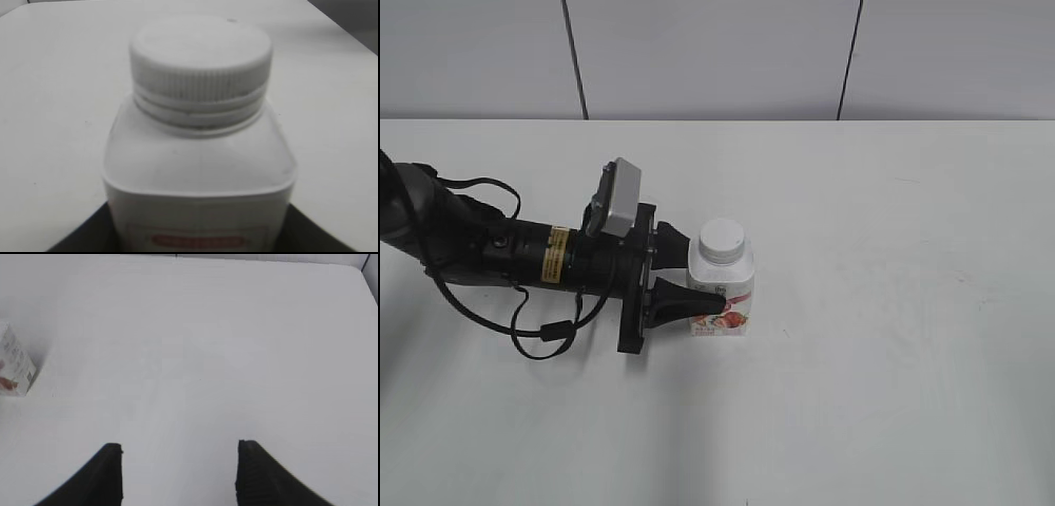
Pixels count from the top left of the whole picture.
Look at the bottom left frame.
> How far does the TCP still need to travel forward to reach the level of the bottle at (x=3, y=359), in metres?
0.291
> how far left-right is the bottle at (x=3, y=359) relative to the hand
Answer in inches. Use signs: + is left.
8.5
